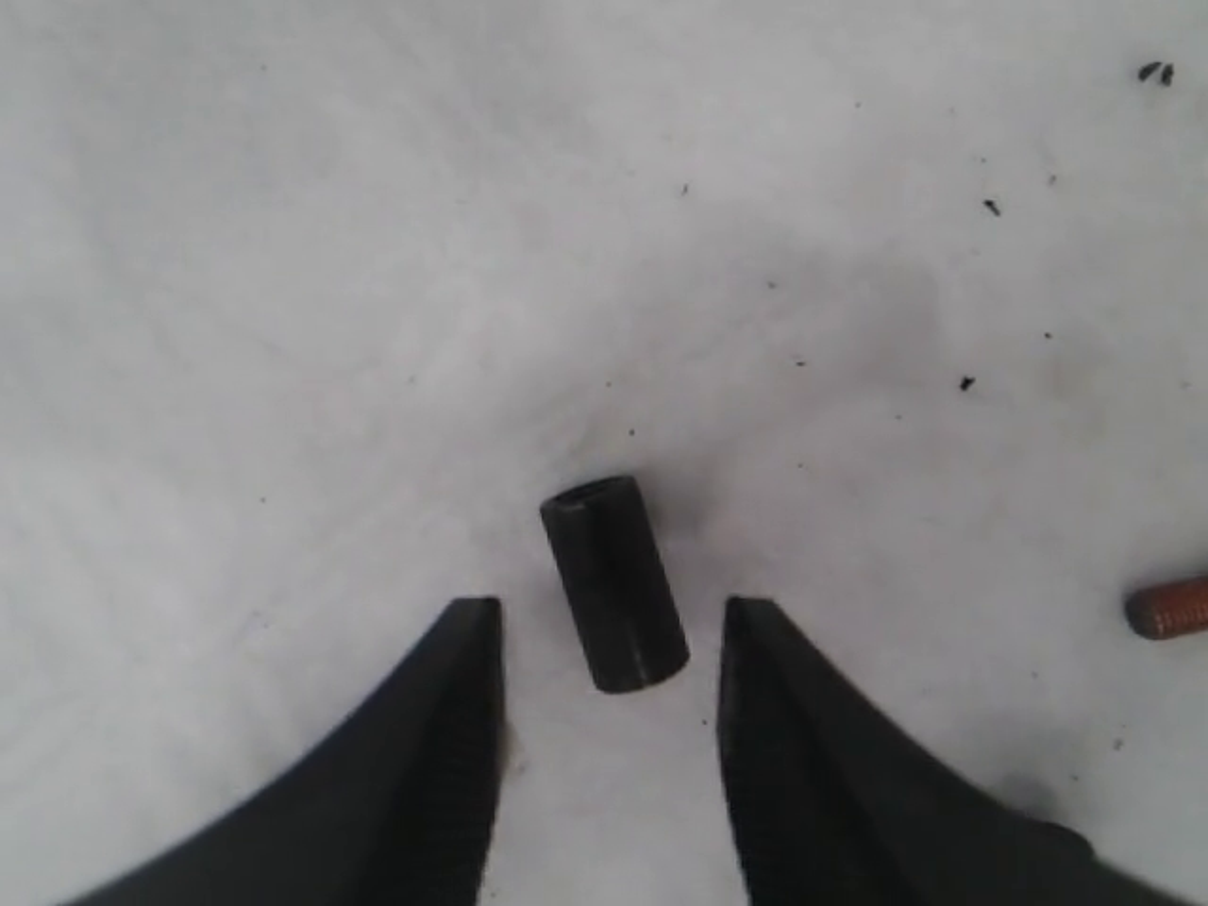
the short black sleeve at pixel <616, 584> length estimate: 4 cm.
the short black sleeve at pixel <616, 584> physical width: 2 cm.
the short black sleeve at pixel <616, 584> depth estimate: 16 cm.
